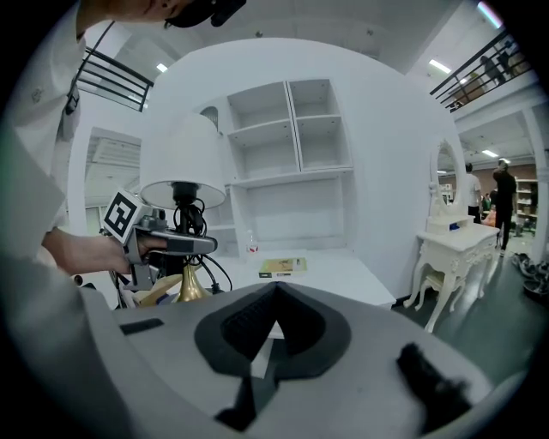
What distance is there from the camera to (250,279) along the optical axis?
624mm

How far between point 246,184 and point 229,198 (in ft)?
0.926

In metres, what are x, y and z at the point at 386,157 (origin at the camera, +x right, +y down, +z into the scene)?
(0.837, -0.467, 0.755)

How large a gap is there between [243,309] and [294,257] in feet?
2.654

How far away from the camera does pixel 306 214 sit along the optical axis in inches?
36.95

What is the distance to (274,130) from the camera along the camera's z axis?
74.0 centimetres

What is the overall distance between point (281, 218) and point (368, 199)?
0.669 meters

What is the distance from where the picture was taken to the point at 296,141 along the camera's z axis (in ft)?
2.123

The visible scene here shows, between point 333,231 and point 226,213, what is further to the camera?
point 226,213

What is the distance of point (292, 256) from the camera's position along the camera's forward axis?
2.804ft

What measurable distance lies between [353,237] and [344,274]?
0.285 m

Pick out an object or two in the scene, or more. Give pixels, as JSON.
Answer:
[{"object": "lamp", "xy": [181, 163]}]

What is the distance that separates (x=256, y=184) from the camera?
0.847 metres

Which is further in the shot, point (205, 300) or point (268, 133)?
point (268, 133)

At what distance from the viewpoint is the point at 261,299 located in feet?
0.272

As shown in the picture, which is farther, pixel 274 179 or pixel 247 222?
pixel 247 222

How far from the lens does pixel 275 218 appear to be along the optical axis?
980 millimetres

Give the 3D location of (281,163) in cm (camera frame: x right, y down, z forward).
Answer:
(4.0, -40.9, 91.4)
